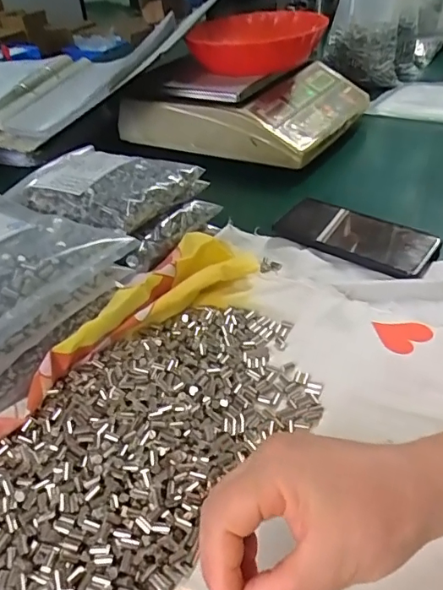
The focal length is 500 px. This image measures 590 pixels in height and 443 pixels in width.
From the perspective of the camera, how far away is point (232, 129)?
0.677m

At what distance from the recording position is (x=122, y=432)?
1.124ft

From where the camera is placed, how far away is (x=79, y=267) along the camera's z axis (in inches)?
15.50

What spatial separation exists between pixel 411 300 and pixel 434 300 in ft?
0.065

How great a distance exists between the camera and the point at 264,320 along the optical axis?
1.462 ft

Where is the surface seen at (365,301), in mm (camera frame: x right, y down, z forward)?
(131, 6, 456)

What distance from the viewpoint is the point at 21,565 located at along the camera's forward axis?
28.2 centimetres

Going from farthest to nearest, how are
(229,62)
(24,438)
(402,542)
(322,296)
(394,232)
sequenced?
(229,62)
(394,232)
(322,296)
(24,438)
(402,542)

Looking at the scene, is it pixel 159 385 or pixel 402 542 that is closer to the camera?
pixel 402 542

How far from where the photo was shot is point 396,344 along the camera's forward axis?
412mm

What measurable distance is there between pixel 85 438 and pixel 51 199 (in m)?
0.249

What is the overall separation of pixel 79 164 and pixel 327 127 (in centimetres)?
35.5

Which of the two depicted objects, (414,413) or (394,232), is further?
(394,232)

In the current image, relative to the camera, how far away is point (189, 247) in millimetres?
475

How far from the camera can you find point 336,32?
3.016 feet

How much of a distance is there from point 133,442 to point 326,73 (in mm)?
694

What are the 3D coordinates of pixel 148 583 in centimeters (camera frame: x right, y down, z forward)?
(-4.1, 16.1, 27.9)

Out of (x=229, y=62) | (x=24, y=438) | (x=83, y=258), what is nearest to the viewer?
(x=24, y=438)

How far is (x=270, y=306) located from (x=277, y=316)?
0.045 ft

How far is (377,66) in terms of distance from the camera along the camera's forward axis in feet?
3.043

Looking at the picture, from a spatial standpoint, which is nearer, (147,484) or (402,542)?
(402,542)

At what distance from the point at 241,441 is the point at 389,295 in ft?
0.676

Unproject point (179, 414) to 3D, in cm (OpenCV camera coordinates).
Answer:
(-3.0, 8.6, 35.9)
